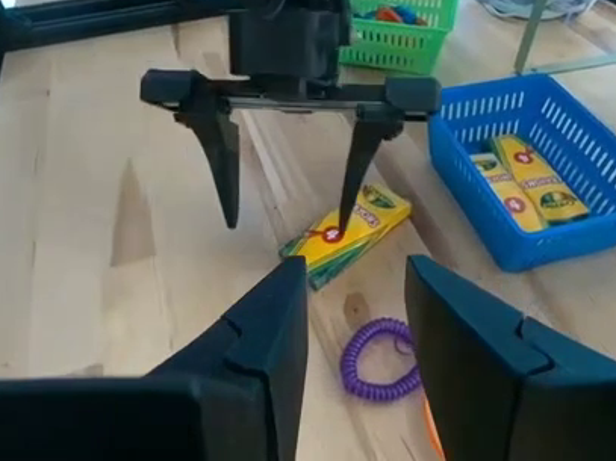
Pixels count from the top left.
Input: how do i move the hand so it points straight at the purple coil, left/right and up/down
Measure in cm.
Output: right by 2.0 and down by 14.2
Input: Side offset from my fingertips to the yellow box at pixel column 330, row 250? Measure in cm.
Output: left by 0.3
Input: Give the distance from the end effector fingertips to the blue basket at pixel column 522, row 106. Measure in cm.
Output: 35.0
Input: How far ahead, along the approach direction, is the yellow box at pixel column 330, row 250 from the gripper fingers? Measure in cm.
Output: 19.7
Input: Would moving the gripper 28 centimeters in its pointing direction leave it still before the purple coil? Write 1 for yes and 0 for no.
Output: 0
